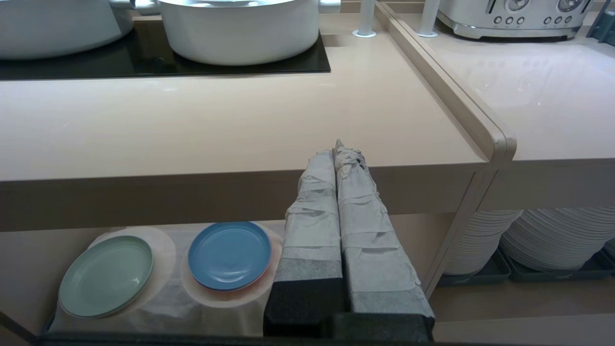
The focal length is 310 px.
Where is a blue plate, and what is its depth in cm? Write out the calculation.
Position in the image: (229, 255)
Endpoints: (188, 258), (270, 254)
Apparent size = √((270 - 188)² + (258 - 254)²) = 82 px
True size ≈ 19.1 cm
Distance = focal length × true size / apparent size = 310 × 19.1 / 82 = 72.2 cm
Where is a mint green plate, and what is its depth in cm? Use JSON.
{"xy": [107, 274], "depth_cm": 70.1}
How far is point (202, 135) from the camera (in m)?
0.407
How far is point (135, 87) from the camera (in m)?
0.515
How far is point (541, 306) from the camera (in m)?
0.763
